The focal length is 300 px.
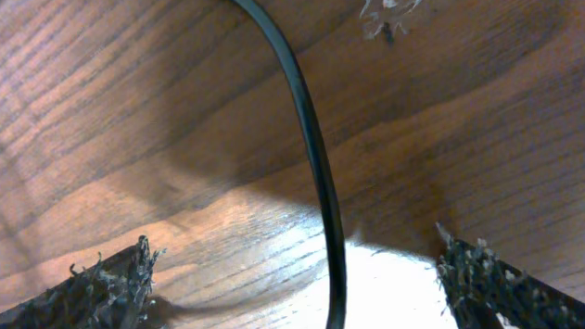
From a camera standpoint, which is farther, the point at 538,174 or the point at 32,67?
the point at 32,67

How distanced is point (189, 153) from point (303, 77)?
50 millimetres

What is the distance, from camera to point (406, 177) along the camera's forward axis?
0.095m

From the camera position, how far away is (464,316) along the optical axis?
7.9 centimetres

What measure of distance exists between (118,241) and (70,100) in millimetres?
61

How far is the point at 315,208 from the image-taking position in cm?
10.4

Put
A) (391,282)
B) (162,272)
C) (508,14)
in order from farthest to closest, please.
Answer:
(162,272)
(391,282)
(508,14)

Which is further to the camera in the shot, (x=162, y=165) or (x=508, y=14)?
(x=162, y=165)

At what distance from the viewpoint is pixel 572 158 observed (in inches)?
3.30

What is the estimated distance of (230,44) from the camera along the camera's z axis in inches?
3.84

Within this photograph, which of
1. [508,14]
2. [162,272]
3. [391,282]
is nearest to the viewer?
[508,14]

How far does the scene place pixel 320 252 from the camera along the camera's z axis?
0.107 meters

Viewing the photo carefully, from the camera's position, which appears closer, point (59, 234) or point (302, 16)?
point (302, 16)

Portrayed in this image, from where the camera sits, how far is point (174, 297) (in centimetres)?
12.7

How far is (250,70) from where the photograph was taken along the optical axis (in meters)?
0.098

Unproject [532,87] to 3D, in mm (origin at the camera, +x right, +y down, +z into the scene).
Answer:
(66, -21, 82)

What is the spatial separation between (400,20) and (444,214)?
6.0cm

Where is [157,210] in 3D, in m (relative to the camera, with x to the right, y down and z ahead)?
(-0.054, 0.018, 0.119)

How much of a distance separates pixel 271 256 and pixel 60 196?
0.318ft

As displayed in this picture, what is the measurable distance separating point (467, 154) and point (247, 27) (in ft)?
0.256

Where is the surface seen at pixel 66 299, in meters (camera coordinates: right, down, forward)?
(-0.051, 0.030, 0.067)

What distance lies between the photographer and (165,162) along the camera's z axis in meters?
0.113

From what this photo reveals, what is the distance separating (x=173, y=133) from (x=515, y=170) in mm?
112
